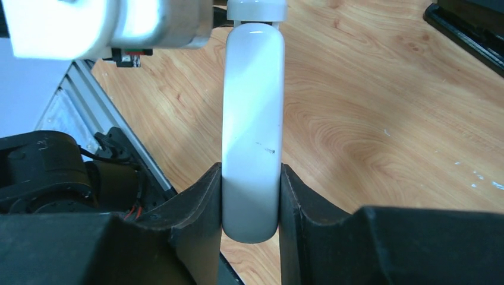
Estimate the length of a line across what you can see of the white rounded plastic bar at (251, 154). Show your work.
Actual size: about 10.0 cm
Edge pixels: (248, 243), (256, 23)
Apparent size = sqrt((256 - 248)^2 + (243 - 23)^2) = 220 px
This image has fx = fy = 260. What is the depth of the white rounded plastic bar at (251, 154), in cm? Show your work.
Depth = focal length * actual size / apparent size = 260 * 10.0 / 220 = 11.8 cm
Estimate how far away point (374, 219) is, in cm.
3.5
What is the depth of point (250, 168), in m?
0.116
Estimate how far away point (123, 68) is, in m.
0.409
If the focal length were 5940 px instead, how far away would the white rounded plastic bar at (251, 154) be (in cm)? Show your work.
Depth = focal length * actual size / apparent size = 5940 * 10.0 / 220 = 270.0 cm
